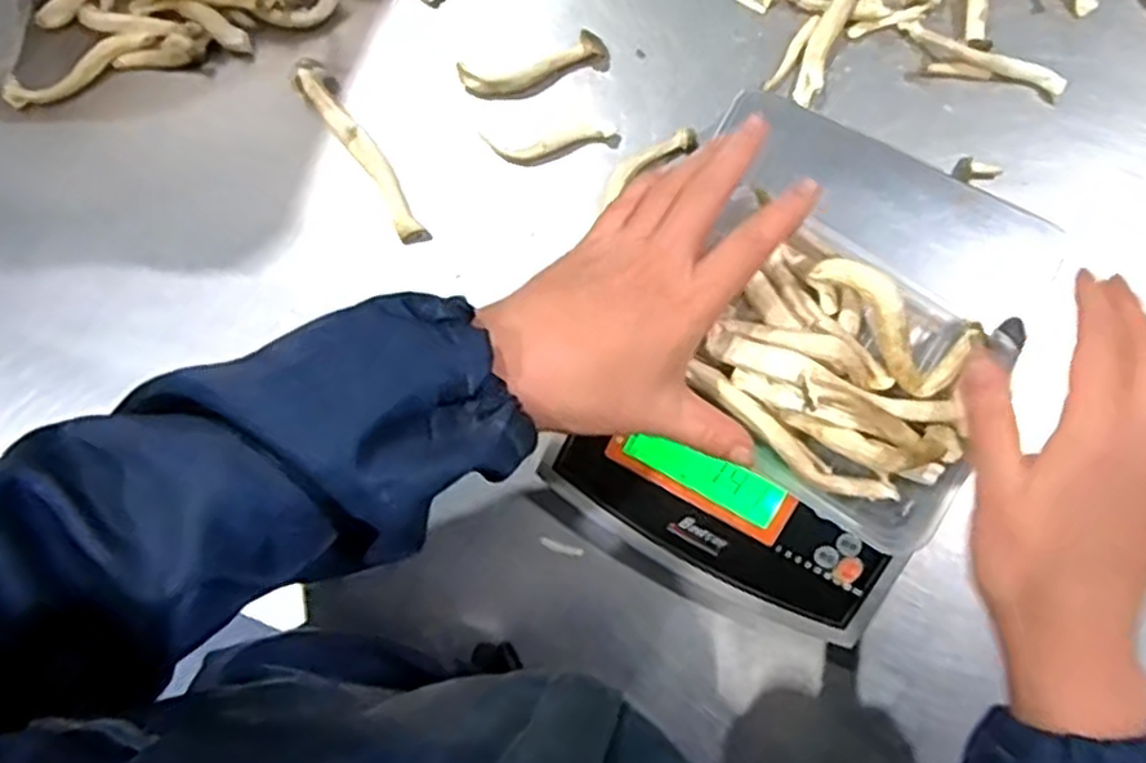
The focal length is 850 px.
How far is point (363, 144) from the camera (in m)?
0.51
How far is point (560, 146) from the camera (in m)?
0.51
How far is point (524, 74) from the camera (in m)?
0.52
